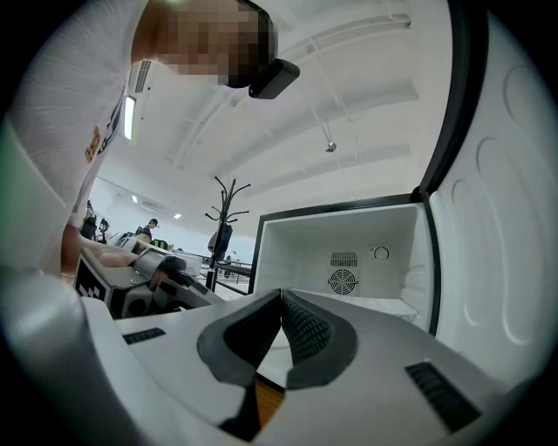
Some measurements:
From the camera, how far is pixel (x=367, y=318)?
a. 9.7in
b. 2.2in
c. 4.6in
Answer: b
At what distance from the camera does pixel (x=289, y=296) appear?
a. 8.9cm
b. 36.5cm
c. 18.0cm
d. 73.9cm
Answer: a
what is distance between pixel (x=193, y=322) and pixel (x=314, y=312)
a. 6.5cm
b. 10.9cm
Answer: a
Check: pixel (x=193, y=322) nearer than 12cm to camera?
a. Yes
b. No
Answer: a
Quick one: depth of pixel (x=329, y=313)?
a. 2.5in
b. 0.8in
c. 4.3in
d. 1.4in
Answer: a
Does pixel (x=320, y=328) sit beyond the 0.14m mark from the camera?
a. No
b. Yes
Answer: a
